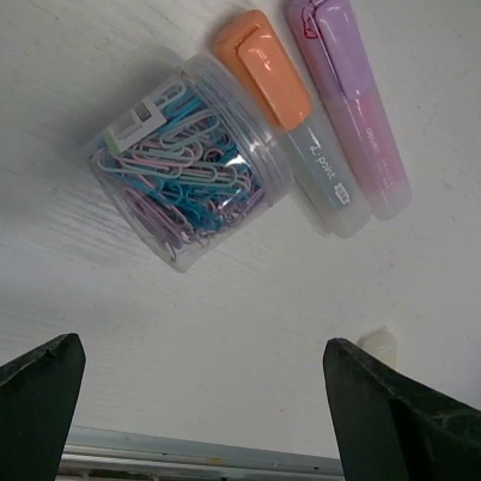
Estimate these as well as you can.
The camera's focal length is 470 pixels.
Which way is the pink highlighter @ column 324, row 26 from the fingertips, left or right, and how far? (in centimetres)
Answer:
right 4.5 cm
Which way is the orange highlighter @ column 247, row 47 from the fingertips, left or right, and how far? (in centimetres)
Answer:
right 1.5 cm
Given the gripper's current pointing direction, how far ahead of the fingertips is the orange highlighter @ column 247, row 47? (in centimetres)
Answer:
about 9.7 cm
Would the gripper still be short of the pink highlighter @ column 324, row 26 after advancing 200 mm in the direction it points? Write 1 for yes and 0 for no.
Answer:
0
